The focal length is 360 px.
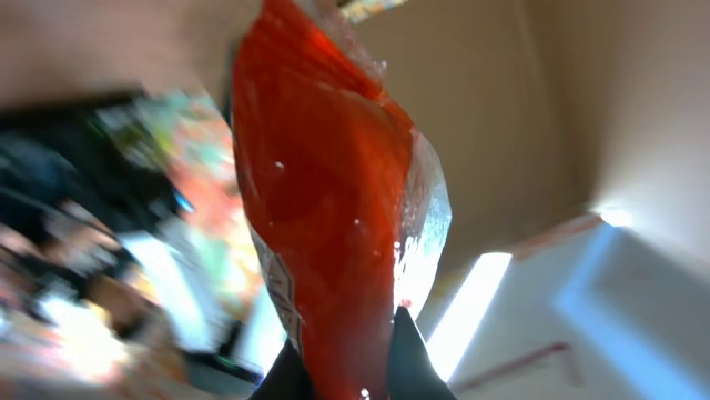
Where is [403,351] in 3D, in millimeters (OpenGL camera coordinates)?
(9, -30, -71)

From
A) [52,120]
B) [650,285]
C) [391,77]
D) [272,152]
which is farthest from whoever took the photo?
[650,285]

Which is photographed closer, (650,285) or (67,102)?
(67,102)

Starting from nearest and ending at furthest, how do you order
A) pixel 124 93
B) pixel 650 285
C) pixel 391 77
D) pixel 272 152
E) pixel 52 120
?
pixel 272 152 < pixel 52 120 < pixel 124 93 < pixel 391 77 < pixel 650 285

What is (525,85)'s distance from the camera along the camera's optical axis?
91.0cm

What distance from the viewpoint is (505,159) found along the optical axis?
96.3 centimetres

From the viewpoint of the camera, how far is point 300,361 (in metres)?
0.07

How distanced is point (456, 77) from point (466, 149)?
0.605 ft

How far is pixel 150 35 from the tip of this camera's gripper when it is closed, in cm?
34.2

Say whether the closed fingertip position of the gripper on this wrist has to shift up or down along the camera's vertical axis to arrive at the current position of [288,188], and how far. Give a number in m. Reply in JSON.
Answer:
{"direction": "up", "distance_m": 0.036}

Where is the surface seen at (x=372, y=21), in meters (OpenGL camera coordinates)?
(0.038, 0.418, -0.836)

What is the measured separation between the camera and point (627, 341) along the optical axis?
2500 millimetres

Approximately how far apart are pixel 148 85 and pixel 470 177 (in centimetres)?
76.6

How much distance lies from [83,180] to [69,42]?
0.20 meters

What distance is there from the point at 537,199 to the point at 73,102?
103.1 centimetres

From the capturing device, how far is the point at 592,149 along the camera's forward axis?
2.897 feet

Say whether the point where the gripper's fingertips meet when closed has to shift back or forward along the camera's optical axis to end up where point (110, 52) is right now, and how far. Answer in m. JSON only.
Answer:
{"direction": "forward", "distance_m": 0.216}

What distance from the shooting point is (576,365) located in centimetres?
260.0

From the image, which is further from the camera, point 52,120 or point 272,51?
point 52,120

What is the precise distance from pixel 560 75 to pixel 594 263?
2357mm

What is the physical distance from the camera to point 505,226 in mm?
1022

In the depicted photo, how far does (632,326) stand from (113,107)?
3.21 meters

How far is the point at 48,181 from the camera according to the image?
39.4 cm

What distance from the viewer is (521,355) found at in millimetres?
2747

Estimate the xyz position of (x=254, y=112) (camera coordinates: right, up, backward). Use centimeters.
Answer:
(-2.1, 1.8, -7.3)

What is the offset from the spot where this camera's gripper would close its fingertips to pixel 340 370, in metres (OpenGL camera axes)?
(-0.002, 0.000, 0.024)

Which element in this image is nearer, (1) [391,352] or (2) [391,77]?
(1) [391,352]
